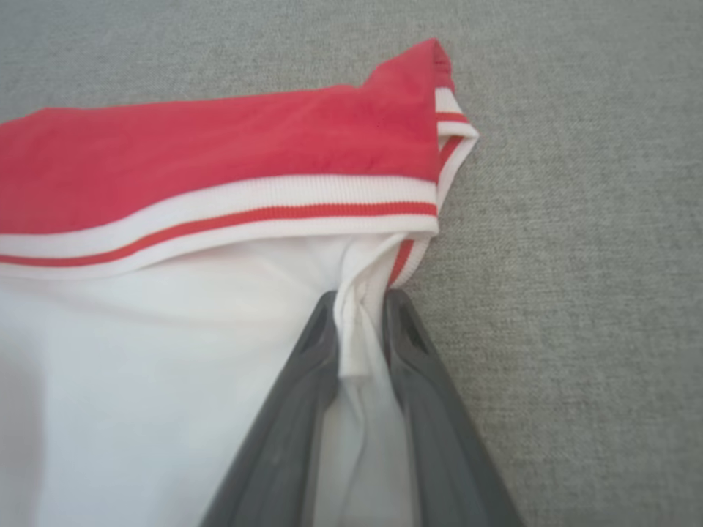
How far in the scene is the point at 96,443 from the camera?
0.099 metres

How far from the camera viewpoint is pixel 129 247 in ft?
0.381

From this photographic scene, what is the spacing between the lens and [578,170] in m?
0.105

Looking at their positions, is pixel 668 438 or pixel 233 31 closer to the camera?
pixel 668 438

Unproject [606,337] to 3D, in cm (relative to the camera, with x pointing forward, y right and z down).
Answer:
(8.4, 6.4, 1.8)

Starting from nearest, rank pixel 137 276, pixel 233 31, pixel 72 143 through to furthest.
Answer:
pixel 137 276 → pixel 72 143 → pixel 233 31

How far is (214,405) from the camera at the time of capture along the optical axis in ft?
0.313

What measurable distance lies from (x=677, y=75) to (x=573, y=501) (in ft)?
0.458

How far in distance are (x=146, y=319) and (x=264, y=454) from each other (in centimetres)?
6.9

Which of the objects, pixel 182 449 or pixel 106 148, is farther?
pixel 106 148

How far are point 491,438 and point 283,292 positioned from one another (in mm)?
66

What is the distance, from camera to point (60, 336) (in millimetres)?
113

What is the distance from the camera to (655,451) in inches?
2.82

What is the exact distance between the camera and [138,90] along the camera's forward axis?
15.5cm

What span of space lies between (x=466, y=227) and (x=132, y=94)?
14.4 centimetres

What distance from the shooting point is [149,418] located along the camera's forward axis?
0.321 ft

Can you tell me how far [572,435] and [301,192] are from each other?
9.2cm

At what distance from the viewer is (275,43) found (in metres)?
0.154

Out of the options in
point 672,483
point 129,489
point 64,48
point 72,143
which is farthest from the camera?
point 64,48

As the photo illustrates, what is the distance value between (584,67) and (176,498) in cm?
18.2

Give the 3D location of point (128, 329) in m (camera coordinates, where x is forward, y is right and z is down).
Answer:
(0.109, -0.066, 0.020)

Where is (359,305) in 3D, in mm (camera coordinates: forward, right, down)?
(92, 2, 11)

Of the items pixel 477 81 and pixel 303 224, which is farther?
pixel 477 81
